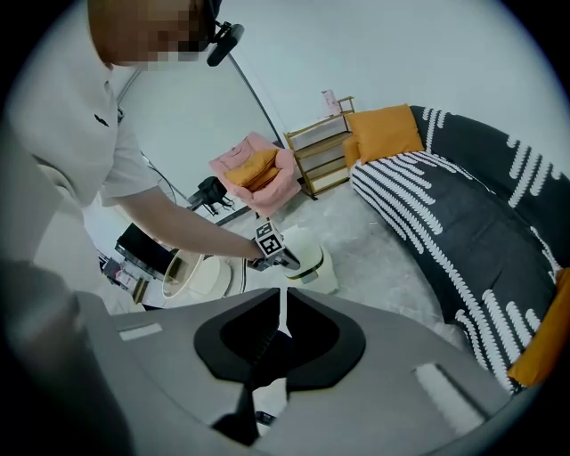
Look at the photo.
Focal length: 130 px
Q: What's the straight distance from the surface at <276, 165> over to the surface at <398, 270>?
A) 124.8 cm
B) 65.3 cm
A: A
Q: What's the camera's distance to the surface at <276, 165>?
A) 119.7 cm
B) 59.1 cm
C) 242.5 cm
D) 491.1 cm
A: A
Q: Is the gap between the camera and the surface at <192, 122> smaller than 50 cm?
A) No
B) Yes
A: A
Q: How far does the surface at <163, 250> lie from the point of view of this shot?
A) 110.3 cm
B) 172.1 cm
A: B
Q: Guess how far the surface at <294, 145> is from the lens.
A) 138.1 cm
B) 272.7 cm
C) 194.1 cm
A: A
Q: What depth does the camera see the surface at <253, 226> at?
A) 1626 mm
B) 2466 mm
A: A
